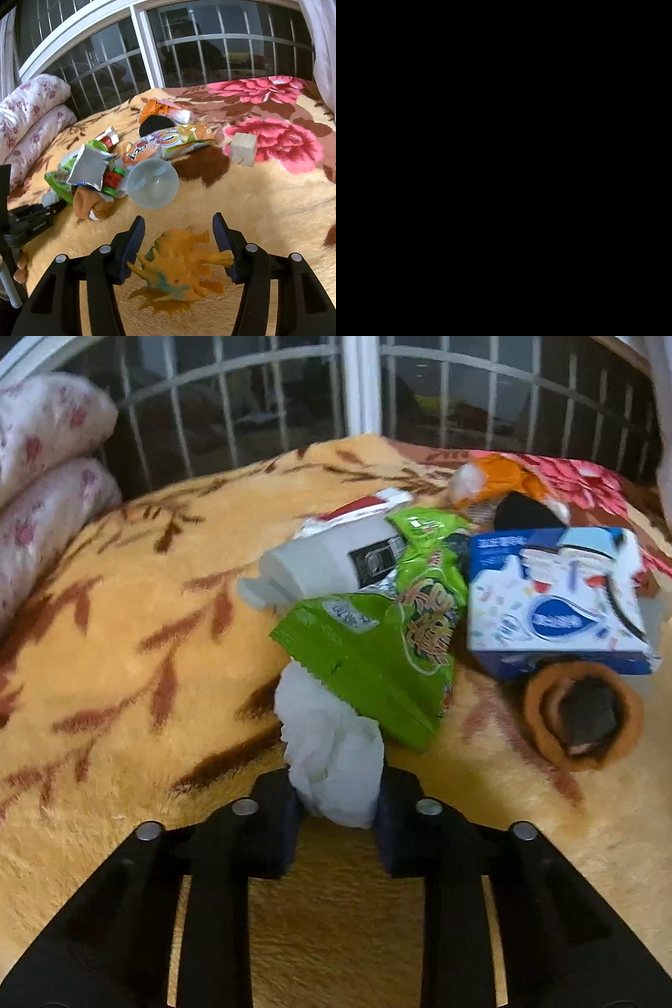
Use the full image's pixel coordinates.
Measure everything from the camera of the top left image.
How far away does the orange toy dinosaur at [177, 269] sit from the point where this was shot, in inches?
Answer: 2.9
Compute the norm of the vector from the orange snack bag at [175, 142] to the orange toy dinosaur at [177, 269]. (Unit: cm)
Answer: 18.2
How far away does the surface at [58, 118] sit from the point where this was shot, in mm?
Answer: 571
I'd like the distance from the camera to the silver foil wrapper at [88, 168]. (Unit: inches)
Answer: 7.4
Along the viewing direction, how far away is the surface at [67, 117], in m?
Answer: 0.630
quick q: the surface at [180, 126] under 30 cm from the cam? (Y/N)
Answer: Y
